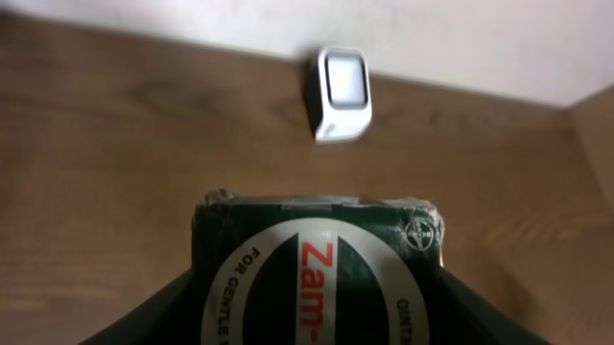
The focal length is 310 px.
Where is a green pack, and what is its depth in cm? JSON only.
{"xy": [317, 264], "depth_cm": 7.4}
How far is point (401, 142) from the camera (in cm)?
58.0
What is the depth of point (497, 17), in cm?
49.3
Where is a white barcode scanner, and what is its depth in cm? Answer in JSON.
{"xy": [338, 92], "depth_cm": 46.0}
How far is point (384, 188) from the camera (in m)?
0.528
